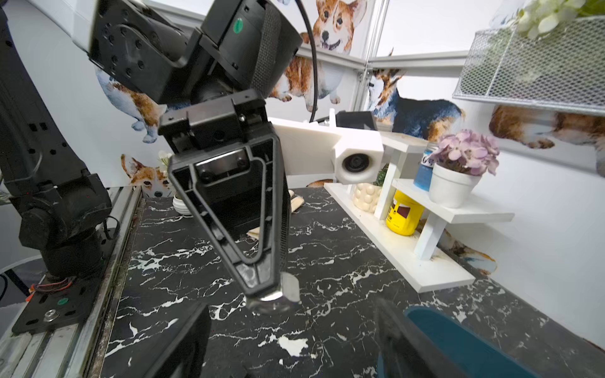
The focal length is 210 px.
In camera coordinates, the silver nut at 280,301 has a depth of 10.3 cm.
The left/right displacement of the silver nut at 280,301 relative to the tool tip is 0.7 cm left.
